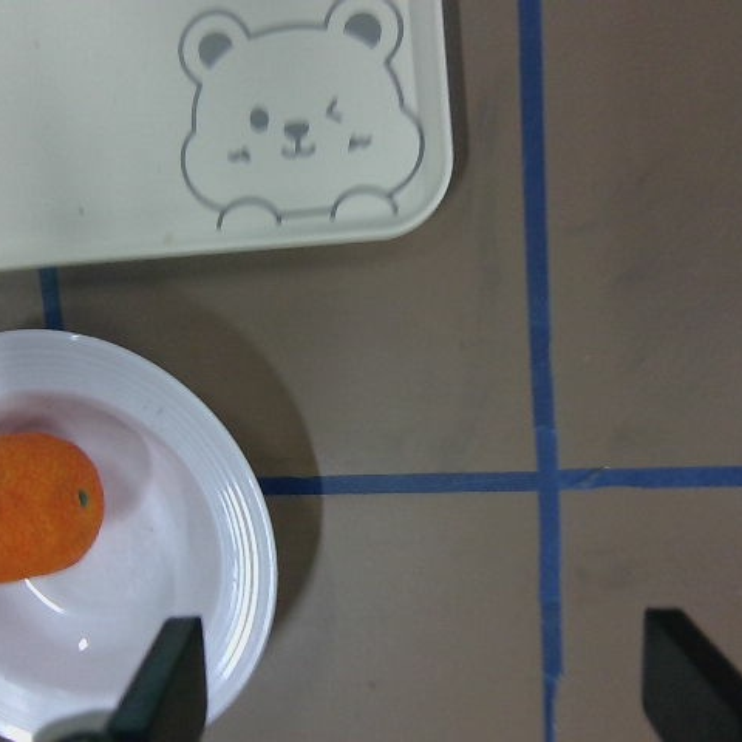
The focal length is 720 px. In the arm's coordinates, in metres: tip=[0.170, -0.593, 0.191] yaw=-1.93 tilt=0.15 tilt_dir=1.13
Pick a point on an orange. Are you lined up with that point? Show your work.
Orange: at (14, 506)
Going straight down, the gripper lands at: (449, 447)
Offset right in the picture ≈ -0.190 m
Offset up in the picture ≈ -0.014 m
Picture right, in the arm's axes = (cos(yaw), sin(yaw)) = (cos(-1.93), sin(-1.93)) = (-0.352, -0.936)
Picture up, in the arm's axes = (-sin(yaw), cos(yaw)) = (0.936, -0.352)
Move = offset right × picture right + offset up × picture up = -0.190 × (-0.352, -0.936) + (-0.014) × (0.936, -0.352) = (0.054, 0.183) m
New position = tip + move = (0.170, -0.593) + (0.054, 0.183) = (0.224, -0.410) m
Length of the move = √(0.054² + 0.183²) = 0.191 m
Lined up (within 0.02 m)? 0.191 ≥ 0.02, so no
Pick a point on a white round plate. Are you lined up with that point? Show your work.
White round plate: at (28, 656)
Going straight down, the gripper lands at: (449, 447)
Offset right in the picture ≈ -0.227 m
Offset up in the picture ≈ -0.112 m
Picture right, in the arm's axes = (cos(yaw), sin(yaw)) = (cos(-1.93), sin(-1.93)) = (-0.352, -0.936)
Picture up, in the arm's axes = (-sin(yaw), cos(yaw)) = (0.936, -0.352)
Move = offset right × picture right + offset up × picture up = -0.227 × (-0.352, -0.936) + (-0.112) × (0.936, -0.352) = (-0.025, 0.252) m
New position = tip + move = (0.170, -0.593) + (-0.025, 0.252) = (0.145, -0.341) m
Length of the move = √((-0.025)² + 0.252²) = 0.253 m
Lined up (within 0.02 m)? 0.253 ≥ 0.02, so no
